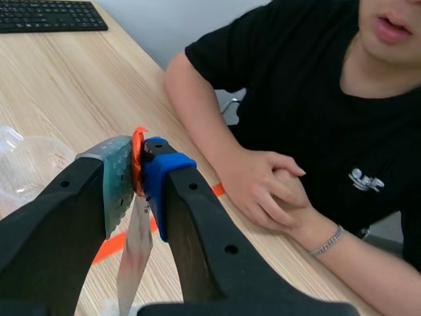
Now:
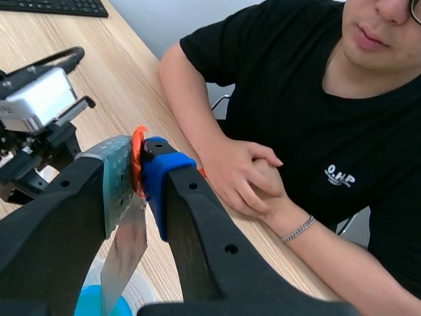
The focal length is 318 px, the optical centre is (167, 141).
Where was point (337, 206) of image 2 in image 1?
[365, 212]
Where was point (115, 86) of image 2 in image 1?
[121, 102]
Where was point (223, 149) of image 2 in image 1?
[240, 161]
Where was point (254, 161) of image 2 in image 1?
[274, 171]
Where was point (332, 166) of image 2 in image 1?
[357, 171]
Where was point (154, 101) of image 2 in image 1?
[163, 114]
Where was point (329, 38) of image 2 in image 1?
[343, 35]
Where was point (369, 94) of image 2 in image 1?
[393, 91]
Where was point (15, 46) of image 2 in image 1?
[15, 69]
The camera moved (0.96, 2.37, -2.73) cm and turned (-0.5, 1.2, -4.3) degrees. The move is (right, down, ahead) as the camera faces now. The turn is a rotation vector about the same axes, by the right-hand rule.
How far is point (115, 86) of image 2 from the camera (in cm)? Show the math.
In image 1: (121, 102)
Lens distortion: small
Corrected for the turn = (121, 102) rotated by (0.5, -1.2, 4.3) degrees = (117, 95)
Parallax in y = 95 − 86 = 9 px, too small to triangulate
Estimated depth ≈ 64.0 cm
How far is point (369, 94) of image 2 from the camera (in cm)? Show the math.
In image 1: (393, 91)
Lens distortion: small
Corrected for the turn = (393, 91) rotated by (0.5, -1.2, 4.3) degrees = (387, 106)
Parallax in x = 387 − 369 = 18 px
Pixels from centre = 387 − 167 = 220 px
Depth = (focal length × move right − pixels from centre × move ahead) / parallax = (318 × 0.96 − 220 × (-2.73)) / 18 = (305.28 − (-600.6)) / 18 = 905.88 / 18 = 50.3 cm
